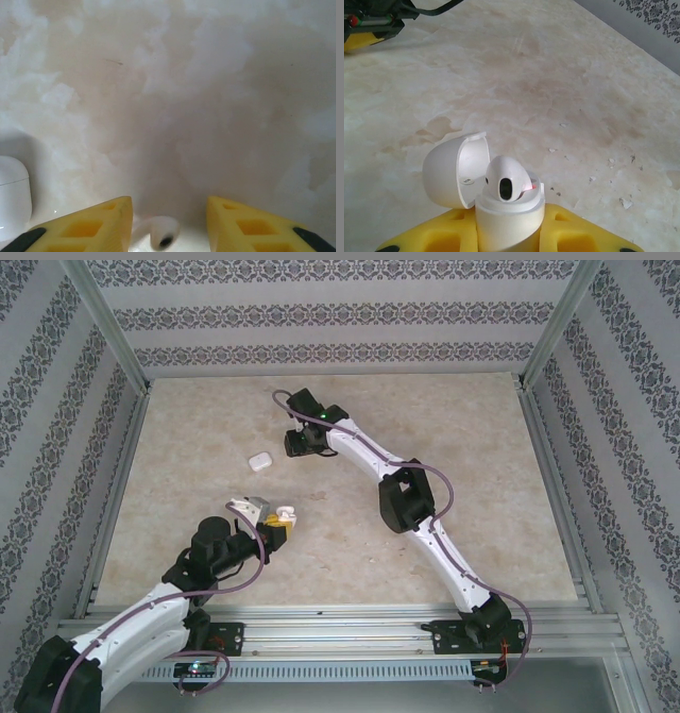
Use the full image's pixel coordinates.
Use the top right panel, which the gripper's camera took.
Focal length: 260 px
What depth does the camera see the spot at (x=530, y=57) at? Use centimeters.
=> About 42.2 cm.
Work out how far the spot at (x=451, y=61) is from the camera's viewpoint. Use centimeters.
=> Roughly 34.4 cm from the viewpoint.
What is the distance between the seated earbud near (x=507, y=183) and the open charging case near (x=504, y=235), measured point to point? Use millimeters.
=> About 14 mm apart.
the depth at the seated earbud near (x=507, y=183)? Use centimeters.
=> 7.1 cm from the camera.
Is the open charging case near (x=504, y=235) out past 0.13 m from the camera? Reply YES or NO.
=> NO
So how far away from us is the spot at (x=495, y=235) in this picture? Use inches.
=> The depth is 2.8 in.
